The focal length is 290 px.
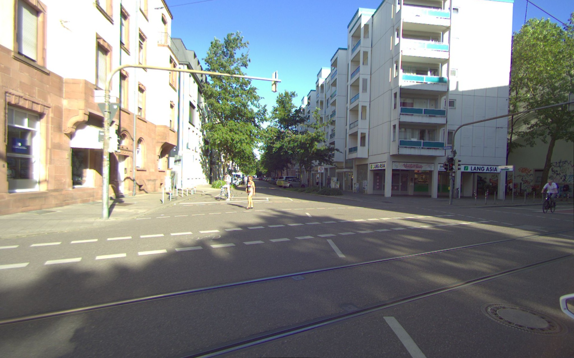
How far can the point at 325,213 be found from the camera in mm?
11540

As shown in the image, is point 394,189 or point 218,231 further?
point 394,189

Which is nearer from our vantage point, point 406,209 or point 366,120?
point 406,209

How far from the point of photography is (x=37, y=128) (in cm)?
1132

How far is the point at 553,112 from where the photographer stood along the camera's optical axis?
30.6m

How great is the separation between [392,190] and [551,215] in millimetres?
18543

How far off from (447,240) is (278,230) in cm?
425

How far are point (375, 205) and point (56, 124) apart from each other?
50.7 ft

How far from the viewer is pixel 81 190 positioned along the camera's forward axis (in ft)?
45.5

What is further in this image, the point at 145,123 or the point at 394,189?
the point at 394,189

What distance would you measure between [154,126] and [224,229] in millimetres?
18862

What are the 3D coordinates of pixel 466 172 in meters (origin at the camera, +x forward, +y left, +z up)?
(32.73, -19.69, 0.94)

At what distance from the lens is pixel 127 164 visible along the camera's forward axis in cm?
1880

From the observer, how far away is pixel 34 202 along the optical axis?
10.9m

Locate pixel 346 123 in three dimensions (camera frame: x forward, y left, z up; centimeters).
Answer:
(3442, -676, 645)

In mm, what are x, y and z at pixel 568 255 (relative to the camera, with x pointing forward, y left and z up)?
(6196, -5886, -1502)

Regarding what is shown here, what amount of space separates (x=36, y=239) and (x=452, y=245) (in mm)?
9544

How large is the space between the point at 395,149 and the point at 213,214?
1923cm

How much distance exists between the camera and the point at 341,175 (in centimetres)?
3940

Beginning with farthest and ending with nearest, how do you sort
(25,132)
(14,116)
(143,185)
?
(143,185) > (25,132) > (14,116)

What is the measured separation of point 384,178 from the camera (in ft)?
88.8

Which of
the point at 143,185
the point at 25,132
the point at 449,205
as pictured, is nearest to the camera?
the point at 25,132

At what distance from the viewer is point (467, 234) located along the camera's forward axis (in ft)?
26.8
